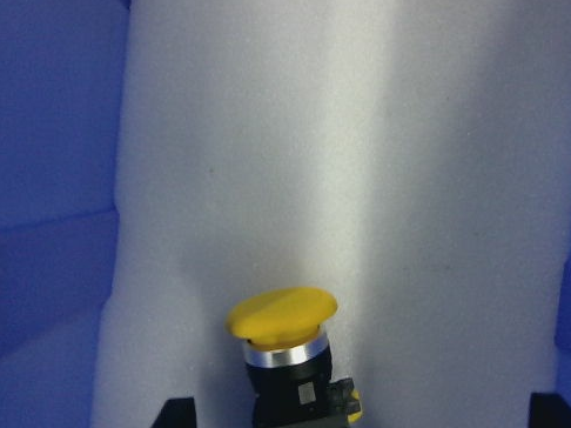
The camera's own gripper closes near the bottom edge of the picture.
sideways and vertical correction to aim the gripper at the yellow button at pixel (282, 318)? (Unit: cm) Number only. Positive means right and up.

[-2.4, +2.1]

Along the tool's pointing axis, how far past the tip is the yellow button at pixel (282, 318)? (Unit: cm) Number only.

1.9

